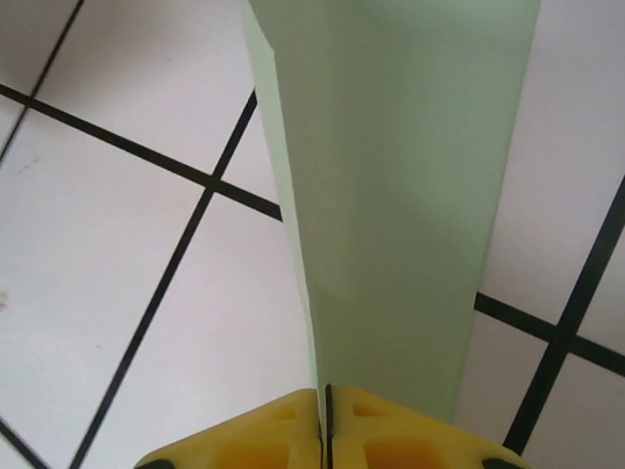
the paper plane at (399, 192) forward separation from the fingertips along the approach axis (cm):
3.9
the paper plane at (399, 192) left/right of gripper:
right
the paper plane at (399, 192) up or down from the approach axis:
up
